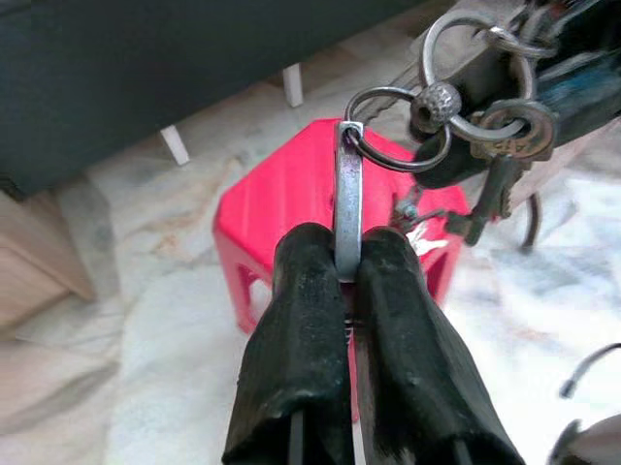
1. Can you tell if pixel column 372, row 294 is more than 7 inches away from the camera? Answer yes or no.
No.
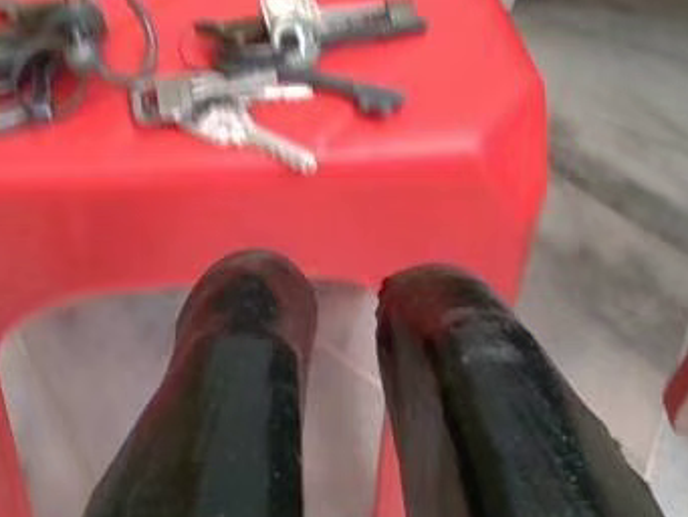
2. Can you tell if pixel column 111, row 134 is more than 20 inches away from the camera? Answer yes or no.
No.
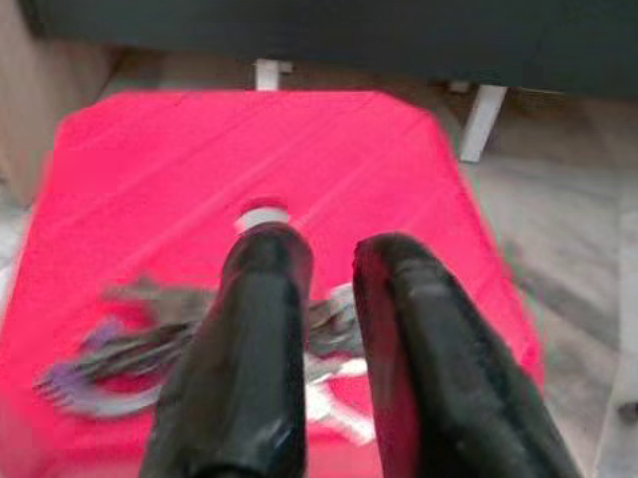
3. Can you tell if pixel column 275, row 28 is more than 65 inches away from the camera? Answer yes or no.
No.
